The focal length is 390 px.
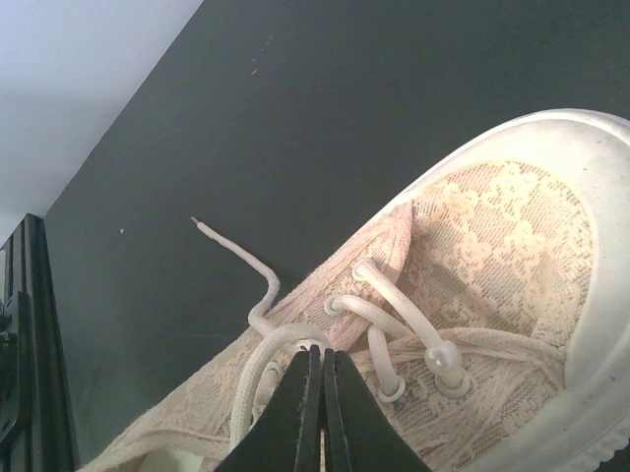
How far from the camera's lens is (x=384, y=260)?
0.130m

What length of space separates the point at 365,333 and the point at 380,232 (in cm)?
3.6

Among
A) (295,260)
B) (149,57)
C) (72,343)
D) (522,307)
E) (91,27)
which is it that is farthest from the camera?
(149,57)

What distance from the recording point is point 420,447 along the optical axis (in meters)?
0.103

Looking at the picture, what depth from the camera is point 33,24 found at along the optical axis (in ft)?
1.700

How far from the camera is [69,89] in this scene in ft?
1.873

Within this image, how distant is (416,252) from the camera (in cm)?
13.7

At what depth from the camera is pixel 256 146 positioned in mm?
302

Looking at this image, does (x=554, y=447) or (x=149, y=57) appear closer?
(x=554, y=447)

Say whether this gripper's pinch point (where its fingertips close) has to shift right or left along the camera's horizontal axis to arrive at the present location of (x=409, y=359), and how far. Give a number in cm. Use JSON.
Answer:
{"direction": "right", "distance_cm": 2.6}

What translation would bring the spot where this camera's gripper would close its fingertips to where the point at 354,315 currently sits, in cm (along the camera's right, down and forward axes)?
(1.2, -0.8, 3.1)

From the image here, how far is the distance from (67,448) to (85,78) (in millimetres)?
518

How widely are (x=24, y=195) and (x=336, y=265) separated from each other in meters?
0.660

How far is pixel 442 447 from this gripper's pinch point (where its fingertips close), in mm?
40

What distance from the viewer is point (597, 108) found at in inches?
6.22

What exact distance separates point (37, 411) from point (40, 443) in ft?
0.105

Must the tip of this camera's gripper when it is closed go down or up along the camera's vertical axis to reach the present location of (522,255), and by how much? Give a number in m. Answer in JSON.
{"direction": "up", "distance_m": 0.028}

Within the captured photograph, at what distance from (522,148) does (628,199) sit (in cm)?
3.2

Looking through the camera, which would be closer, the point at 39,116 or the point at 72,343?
the point at 72,343

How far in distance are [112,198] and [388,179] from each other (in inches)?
13.92

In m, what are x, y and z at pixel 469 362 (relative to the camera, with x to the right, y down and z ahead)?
(0.043, 0.034, 0.104)

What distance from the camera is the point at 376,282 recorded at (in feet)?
0.407

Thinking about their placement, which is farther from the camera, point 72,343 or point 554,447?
point 72,343

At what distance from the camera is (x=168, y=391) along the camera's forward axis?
9.49 inches

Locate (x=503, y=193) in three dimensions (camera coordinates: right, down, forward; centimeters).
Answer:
(5.9, -1.4, 11.8)

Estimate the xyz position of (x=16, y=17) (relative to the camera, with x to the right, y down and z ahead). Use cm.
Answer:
(-39.1, -29.2, 50.7)

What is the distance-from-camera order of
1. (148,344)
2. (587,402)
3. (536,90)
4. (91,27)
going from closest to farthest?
(587,402) < (536,90) < (148,344) < (91,27)
